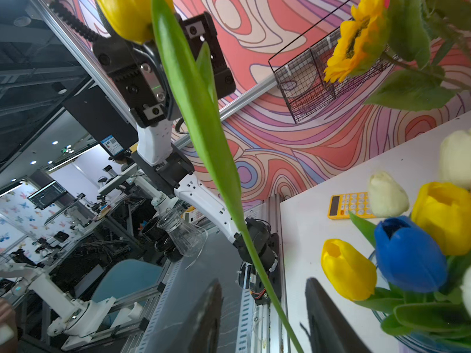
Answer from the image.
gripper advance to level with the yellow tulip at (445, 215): 2.9 cm
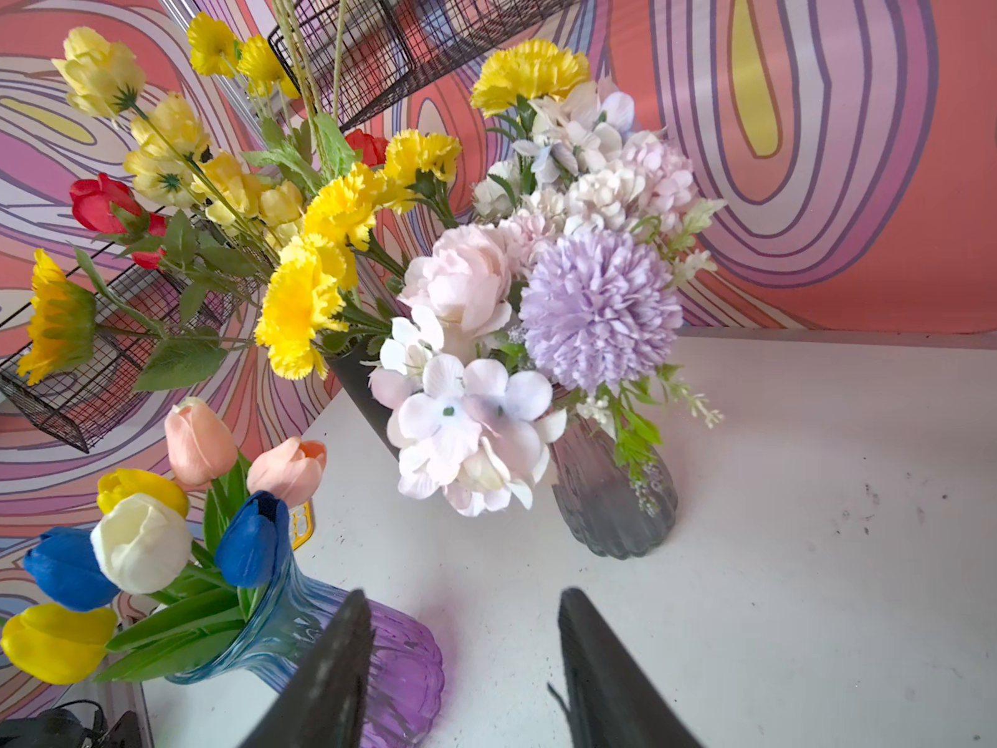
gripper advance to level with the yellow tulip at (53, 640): 6.7 cm
